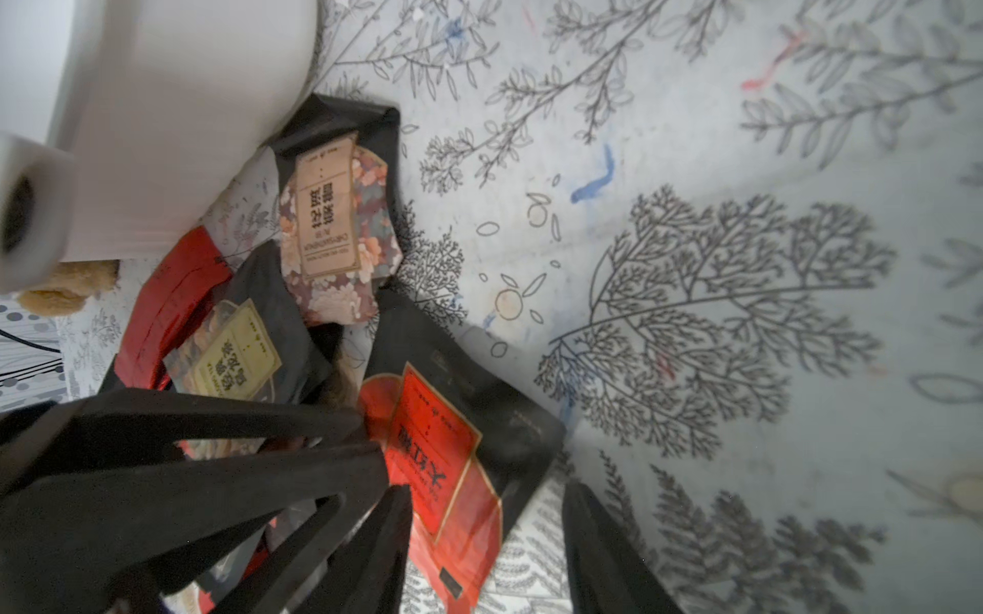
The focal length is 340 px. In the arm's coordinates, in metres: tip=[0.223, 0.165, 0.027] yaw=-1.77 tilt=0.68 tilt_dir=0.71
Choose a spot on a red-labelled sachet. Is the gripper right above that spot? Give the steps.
Red-labelled sachet: at (442, 452)
Where the gripper would land: (506, 486)
Gap right in the image ≈ -0.023 m
Gap up in the image ≈ 0.003 m
Image right, in the arm's axes = (cos(yaw), sin(yaw)) = (cos(-1.77), sin(-1.77)) = (-0.198, -0.980)
Image up, in the arm's axes = (-sin(yaw), cos(yaw)) = (0.980, -0.198)
Move = gap right × image right + gap up × image up = -0.023 × (-0.198, -0.980) + 0.003 × (0.980, -0.198) = (0.007, 0.022) m
Goal = tip + move = (0.223, 0.165) + (0.007, 0.022) = (0.230, 0.187) m
Length of the move = √(0.007² + 0.022²) = 0.023 m
Lined up (within 0.02 m)? 0.023 ≥ 0.02, so no
